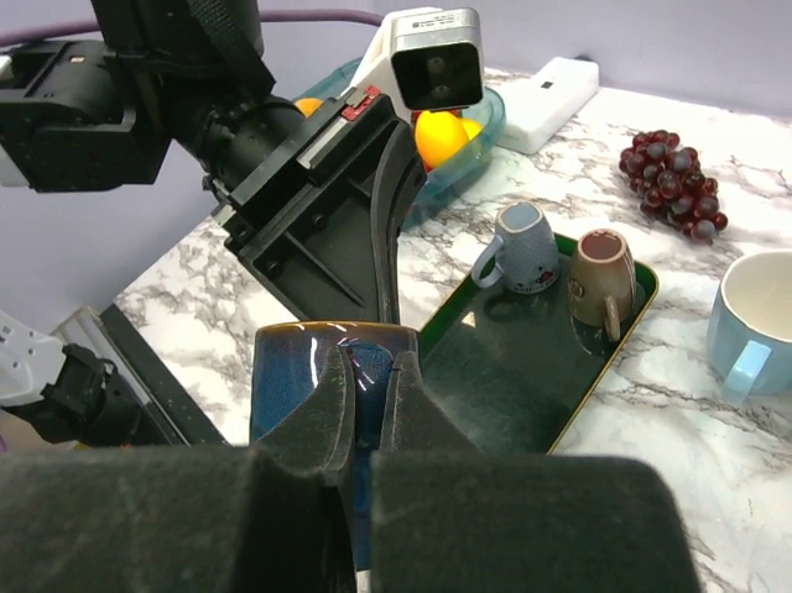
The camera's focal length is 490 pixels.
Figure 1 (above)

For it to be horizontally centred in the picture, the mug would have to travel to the left.
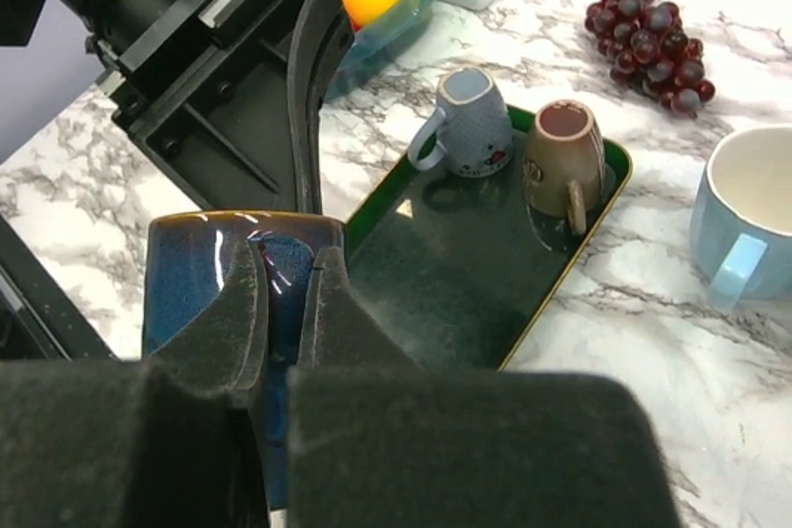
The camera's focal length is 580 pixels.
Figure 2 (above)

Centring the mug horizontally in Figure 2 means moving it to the left.
